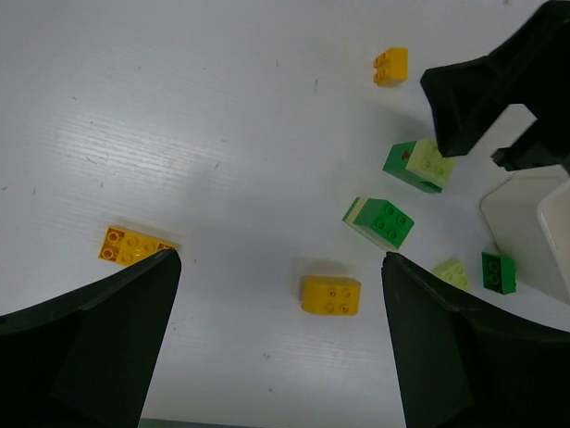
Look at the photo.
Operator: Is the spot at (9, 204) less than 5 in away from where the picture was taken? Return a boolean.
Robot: false
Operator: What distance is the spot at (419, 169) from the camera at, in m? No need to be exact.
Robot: 0.35 m
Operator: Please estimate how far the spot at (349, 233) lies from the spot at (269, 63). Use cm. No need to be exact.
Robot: 20 cm
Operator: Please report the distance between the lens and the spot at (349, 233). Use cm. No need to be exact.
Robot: 41 cm
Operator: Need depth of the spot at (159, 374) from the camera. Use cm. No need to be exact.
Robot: 37 cm
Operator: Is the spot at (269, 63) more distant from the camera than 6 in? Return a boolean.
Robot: true
